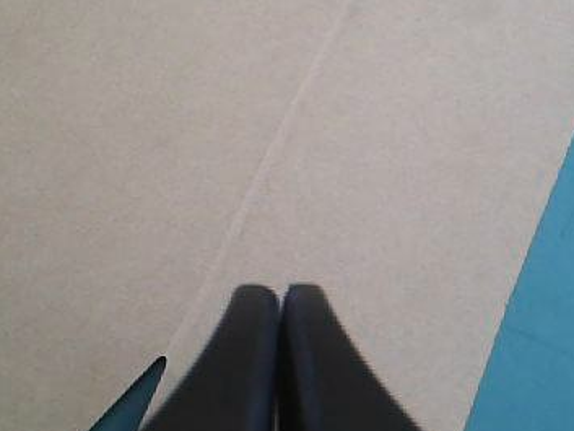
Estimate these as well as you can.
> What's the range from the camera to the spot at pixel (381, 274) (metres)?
0.293 m.
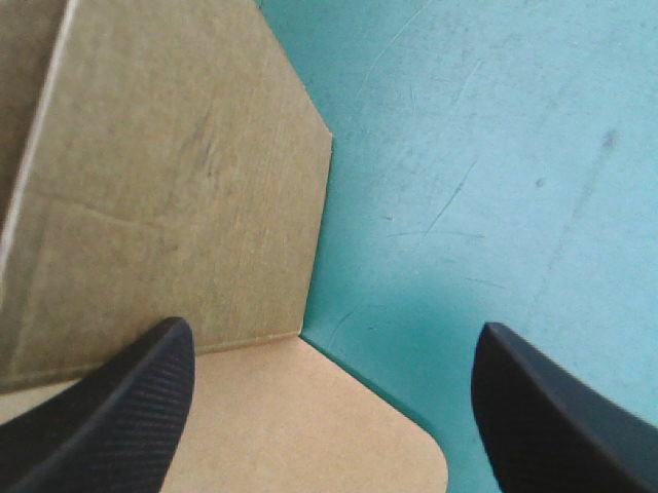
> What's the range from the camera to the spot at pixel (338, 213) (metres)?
0.260 m.
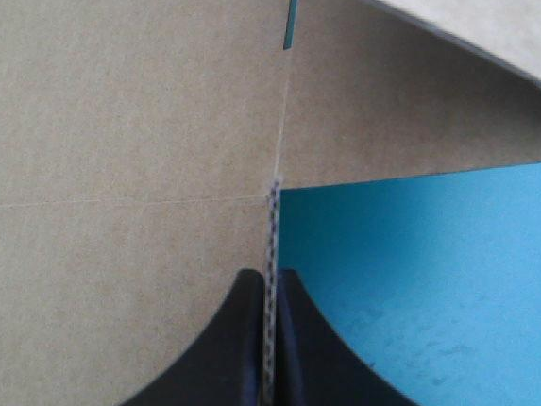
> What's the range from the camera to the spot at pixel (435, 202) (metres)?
0.264 m.
